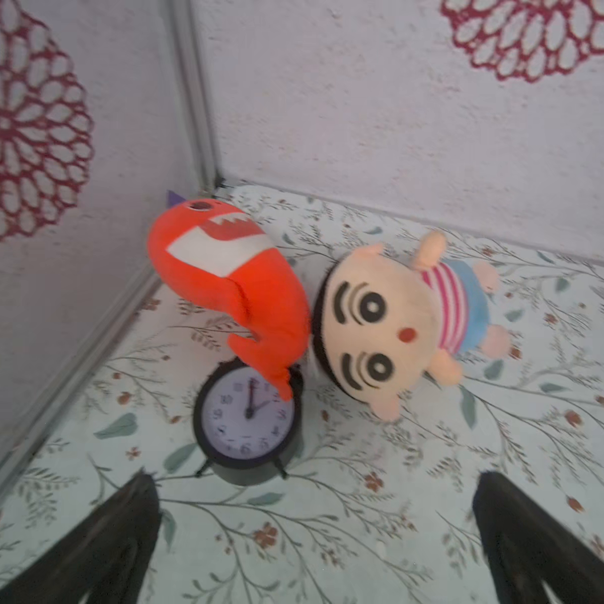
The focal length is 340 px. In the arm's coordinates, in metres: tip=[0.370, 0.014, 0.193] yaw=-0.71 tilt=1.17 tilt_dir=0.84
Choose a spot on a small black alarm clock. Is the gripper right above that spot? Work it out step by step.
Small black alarm clock: pixel (246, 419)
Spot straight below the gripper: (315, 557)
Gap right in the picture ≈ -0.054 m
Gap up in the picture ≈ 0.076 m
Picture right, in the arm's axes = (cos(yaw), sin(yaw)) = (cos(-0.71), sin(-0.71)) = (0.758, -0.652)
Picture up, in the arm's axes = (-sin(yaw), cos(yaw)) = (0.652, 0.758)
Move = gap right * picture right + gap up * picture up = -0.054 * (0.758, -0.652) + 0.076 * (0.652, 0.758) = (0.009, 0.093) m
Target = tip + move = (0.370, 0.014) + (0.009, 0.093) = (0.379, 0.107) m
Distance to move = sqrt(0.009^2 + 0.093^2) = 0.093 m
Lined up (within 0.02 m)? 0.093 >= 0.02, so no
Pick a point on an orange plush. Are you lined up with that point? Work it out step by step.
Orange plush: pixel (228, 288)
Spot straight below the gripper: (315, 557)
Gap right in the picture ≈ -0.077 m
Gap up in the picture ≈ 0.166 m
Picture right, in the arm's axes = (cos(yaw), sin(yaw)) = (cos(-0.71), sin(-0.71)) = (0.758, -0.652)
Picture up, in the arm's axes = (-sin(yaw), cos(yaw)) = (0.652, 0.758)
Move = gap right * picture right + gap up * picture up = -0.077 * (0.758, -0.652) + 0.166 * (0.652, 0.758) = (0.050, 0.176) m
Target = tip + move = (0.370, 0.014) + (0.050, 0.176) = (0.420, 0.190) m
Distance to move = sqrt(0.050^2 + 0.176^2) = 0.183 m
Lined up (within 0.02 m)? 0.183 >= 0.02, so no
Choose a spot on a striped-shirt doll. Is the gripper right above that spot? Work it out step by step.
Striped-shirt doll: pixel (389, 318)
Spot straight below the gripper: (315, 557)
Gap right in the picture ≈ 0.049 m
Gap up in the picture ≈ 0.125 m
Picture right, in the arm's axes = (cos(yaw), sin(yaw)) = (cos(-0.71), sin(-0.71)) = (0.758, -0.652)
Picture up, in the arm's axes = (-sin(yaw), cos(yaw)) = (0.652, 0.758)
Move = gap right * picture right + gap up * picture up = 0.049 * (0.758, -0.652) + 0.125 * (0.652, 0.758) = (0.119, 0.063) m
Target = tip + move = (0.370, 0.014) + (0.119, 0.063) = (0.489, 0.077) m
Distance to move = sqrt(0.119^2 + 0.063^2) = 0.135 m
Lined up (within 0.02 m)? 0.135 >= 0.02, so no
